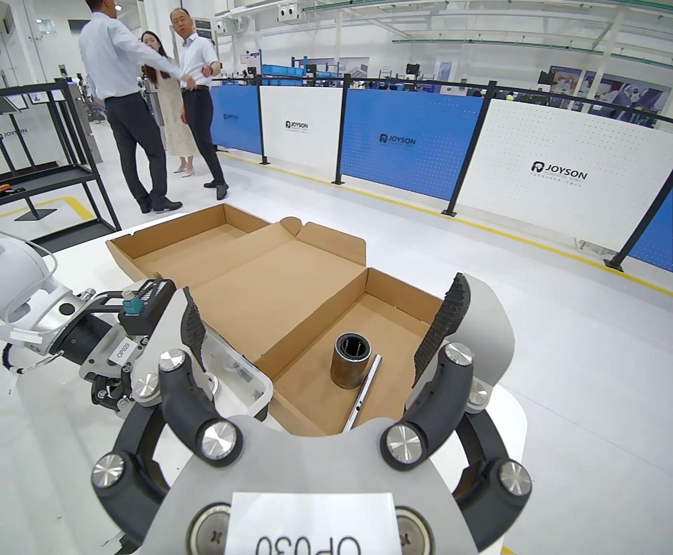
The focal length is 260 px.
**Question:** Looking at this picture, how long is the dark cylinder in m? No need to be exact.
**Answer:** around 0.08 meters

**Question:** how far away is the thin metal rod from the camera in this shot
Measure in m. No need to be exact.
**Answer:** around 0.36 meters

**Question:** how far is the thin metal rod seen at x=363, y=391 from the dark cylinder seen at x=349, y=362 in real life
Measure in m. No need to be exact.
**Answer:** around 0.06 meters

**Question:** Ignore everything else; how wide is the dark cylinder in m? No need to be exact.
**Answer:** around 0.05 meters

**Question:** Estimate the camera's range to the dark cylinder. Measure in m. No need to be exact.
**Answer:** around 0.34 meters

